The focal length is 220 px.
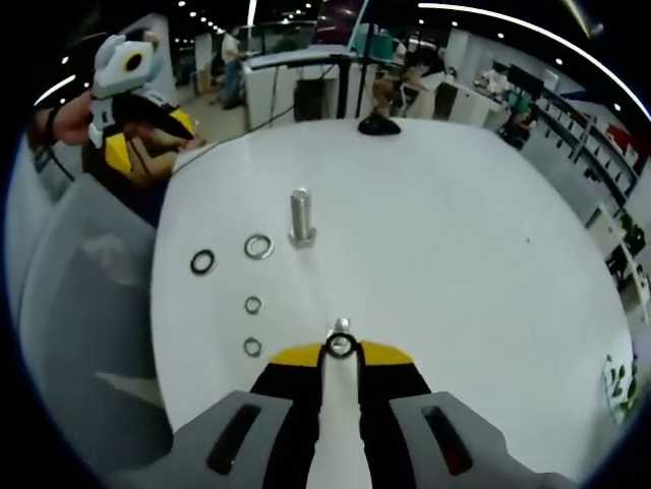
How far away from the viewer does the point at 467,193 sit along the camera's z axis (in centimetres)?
34.4

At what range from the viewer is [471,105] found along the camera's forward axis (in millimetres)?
1889

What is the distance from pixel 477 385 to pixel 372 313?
14.8 cm

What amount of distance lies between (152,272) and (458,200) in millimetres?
487

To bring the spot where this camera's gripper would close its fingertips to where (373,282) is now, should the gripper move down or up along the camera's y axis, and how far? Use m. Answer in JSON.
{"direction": "up", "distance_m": 0.026}

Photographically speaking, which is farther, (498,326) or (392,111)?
(392,111)

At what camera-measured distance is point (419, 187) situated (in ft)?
1.094

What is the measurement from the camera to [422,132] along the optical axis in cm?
49.4

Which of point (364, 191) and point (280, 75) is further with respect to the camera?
point (280, 75)

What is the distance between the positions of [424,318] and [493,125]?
142.34 inches

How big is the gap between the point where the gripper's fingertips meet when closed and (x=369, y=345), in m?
0.035

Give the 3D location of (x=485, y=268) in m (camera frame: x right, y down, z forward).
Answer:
(0.212, 0.027, 0.244)

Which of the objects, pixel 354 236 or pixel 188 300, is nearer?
pixel 188 300

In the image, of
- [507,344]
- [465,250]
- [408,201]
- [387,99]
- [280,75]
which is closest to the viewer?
[507,344]

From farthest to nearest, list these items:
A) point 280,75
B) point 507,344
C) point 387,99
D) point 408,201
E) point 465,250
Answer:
1. point 387,99
2. point 280,75
3. point 408,201
4. point 465,250
5. point 507,344

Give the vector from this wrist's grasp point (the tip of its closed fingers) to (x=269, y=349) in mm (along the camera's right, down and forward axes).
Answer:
(-63, 31, 52)

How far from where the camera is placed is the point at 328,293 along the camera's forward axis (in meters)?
0.215

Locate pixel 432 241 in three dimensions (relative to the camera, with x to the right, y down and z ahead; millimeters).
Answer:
(132, -9, 264)

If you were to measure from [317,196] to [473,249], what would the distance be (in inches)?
9.40

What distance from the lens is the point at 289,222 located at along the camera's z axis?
0.881 feet

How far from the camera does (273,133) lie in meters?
0.423

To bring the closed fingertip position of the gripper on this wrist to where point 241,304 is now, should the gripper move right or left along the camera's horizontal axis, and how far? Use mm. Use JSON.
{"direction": "left", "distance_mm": 97}

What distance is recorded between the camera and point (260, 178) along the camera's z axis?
12.69 inches

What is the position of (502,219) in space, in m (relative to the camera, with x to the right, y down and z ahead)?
(0.320, -0.055, 0.311)

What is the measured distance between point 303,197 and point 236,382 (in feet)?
0.612

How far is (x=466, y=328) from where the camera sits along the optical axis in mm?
195

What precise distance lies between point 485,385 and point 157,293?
39.4cm
